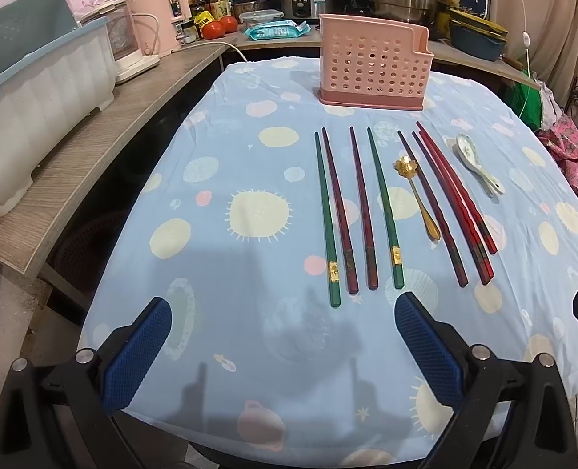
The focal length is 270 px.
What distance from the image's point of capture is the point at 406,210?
0.266 meters

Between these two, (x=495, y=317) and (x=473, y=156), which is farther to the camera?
(x=473, y=156)

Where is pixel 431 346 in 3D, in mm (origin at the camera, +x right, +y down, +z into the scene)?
(48, 38, 78)

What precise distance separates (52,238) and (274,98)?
39.3 cm

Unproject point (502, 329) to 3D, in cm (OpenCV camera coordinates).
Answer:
(19.0, 8.8, 17.8)

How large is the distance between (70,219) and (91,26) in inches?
13.28

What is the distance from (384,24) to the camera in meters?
0.287

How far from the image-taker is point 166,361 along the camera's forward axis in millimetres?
184

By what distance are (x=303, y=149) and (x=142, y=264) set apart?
0.231m

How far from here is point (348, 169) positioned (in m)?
0.306

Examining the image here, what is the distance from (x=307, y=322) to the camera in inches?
8.01

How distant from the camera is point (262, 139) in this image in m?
0.348

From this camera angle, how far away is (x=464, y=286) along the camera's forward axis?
207 mm

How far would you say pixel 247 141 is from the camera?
0.348 meters

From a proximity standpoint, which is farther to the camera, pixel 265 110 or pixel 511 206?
pixel 265 110

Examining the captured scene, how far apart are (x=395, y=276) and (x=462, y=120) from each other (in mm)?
357

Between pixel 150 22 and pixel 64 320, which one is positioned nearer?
pixel 64 320
